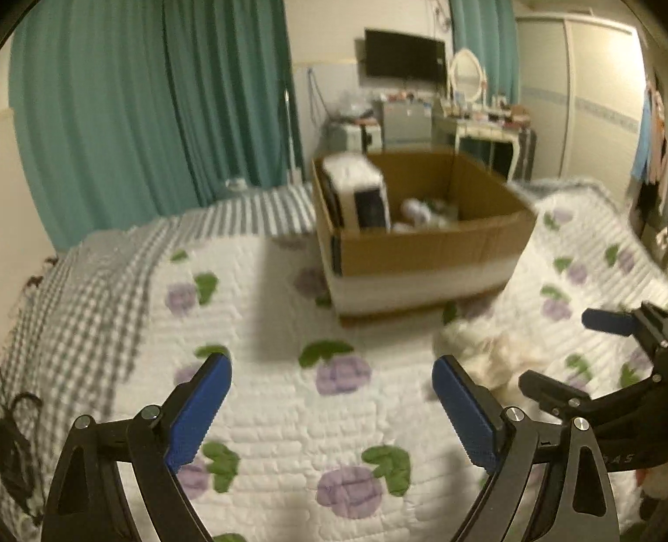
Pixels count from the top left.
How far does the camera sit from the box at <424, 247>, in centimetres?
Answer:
20.1
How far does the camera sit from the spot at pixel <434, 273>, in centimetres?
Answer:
22.3
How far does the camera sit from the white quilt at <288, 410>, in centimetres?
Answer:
19.7
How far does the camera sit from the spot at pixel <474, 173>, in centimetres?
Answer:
31.0
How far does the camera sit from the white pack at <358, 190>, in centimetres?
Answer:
23.2
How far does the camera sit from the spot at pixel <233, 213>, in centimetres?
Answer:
44.1
